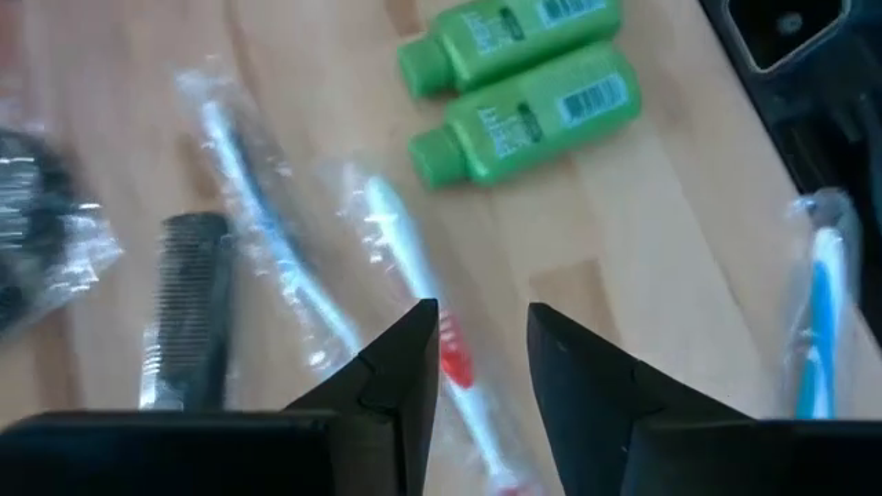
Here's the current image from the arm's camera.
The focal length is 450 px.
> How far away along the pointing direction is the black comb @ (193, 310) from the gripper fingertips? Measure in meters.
0.072
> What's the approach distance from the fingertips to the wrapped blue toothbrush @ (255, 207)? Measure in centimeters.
9.9
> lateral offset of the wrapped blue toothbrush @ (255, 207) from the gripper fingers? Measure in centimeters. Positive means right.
-9.6
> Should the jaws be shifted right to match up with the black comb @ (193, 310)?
no
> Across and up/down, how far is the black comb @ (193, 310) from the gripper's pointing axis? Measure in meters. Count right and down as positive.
(-0.117, 0.033)
